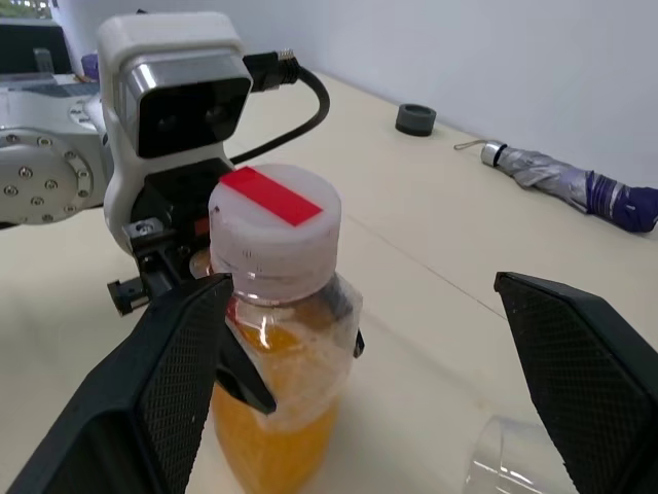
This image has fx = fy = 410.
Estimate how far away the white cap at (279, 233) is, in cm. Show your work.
Actual size ≈ 4.1 cm
Edge pixels: (210, 233), (338, 233)
Apparent size = 338 - 210 = 128 px
Distance = focal length × actual size / apparent size = 410 × 4.1 / 128 = 13.1 cm
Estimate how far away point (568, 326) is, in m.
0.074
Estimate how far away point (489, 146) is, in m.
0.602
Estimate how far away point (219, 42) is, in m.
0.142
